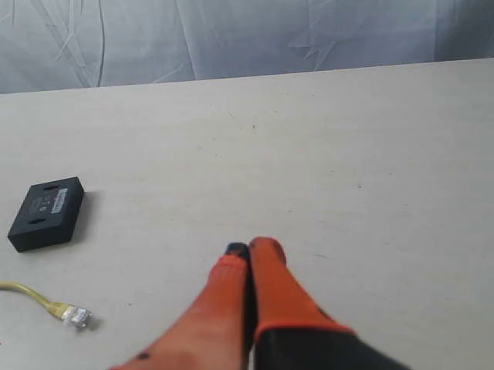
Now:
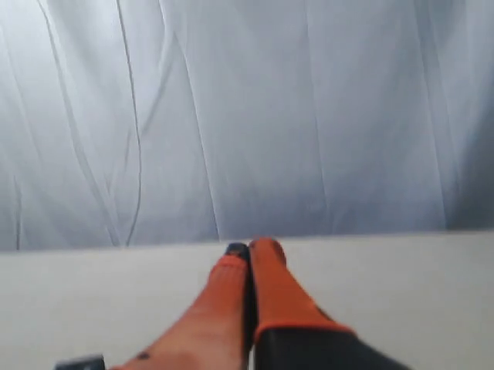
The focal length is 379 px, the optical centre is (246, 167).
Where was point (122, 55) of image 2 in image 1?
out of view
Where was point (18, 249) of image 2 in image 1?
out of view
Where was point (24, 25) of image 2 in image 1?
out of view
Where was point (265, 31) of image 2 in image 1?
out of view
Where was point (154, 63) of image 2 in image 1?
out of view
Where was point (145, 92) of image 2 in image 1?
out of view
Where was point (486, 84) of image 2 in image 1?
out of view
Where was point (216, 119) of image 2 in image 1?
out of view
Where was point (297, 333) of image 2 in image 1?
on the gripper
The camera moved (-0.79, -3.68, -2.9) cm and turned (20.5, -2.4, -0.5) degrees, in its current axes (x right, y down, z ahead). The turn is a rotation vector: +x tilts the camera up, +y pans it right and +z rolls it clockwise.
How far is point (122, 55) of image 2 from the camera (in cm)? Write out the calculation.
Same point in image 1: out of view, so can't triangulate
Depth: about 62.0 cm
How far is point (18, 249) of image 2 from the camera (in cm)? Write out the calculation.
Same point in image 1: out of view, so can't triangulate
Depth: about 75.1 cm
